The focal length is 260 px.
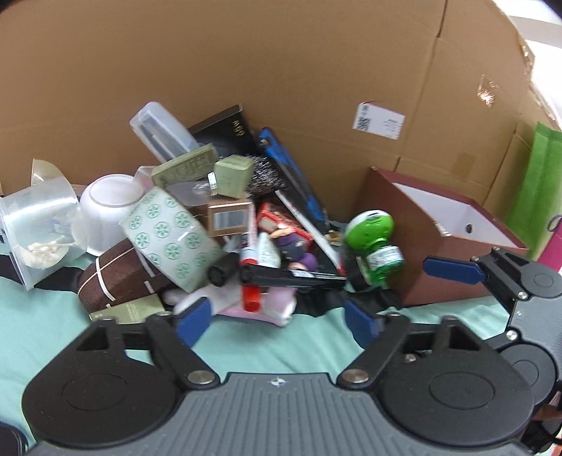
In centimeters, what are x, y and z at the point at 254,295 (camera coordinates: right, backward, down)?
(-1.7, -17.8, 4.0)

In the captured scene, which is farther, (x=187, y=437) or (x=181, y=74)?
(x=181, y=74)

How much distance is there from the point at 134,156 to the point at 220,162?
0.616 feet

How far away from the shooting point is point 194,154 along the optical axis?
0.207 meters

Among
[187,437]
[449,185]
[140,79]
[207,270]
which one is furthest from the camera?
[449,185]

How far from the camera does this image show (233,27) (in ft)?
0.729

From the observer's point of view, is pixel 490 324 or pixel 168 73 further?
pixel 490 324

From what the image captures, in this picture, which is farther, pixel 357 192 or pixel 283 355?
pixel 357 192

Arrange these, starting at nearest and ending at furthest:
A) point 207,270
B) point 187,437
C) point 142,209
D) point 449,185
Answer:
point 187,437 → point 142,209 → point 207,270 → point 449,185

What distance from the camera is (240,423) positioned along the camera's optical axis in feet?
0.146

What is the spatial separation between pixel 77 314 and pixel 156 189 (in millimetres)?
131

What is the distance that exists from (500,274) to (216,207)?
0.710ft

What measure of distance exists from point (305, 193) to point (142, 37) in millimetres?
275

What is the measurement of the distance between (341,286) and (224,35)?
31.3 centimetres

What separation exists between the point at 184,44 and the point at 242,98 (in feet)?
0.334

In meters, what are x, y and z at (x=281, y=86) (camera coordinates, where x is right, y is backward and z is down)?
(0.003, -0.278, -0.183)

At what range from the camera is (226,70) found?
9.99 inches

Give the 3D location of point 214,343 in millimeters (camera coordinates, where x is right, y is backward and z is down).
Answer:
(-52, -193, 86)

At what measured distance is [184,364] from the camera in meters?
0.065

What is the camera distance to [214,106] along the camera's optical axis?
0.909 feet

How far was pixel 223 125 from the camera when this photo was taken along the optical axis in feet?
0.835

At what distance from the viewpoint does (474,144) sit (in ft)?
1.241

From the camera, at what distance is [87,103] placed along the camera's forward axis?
229 mm
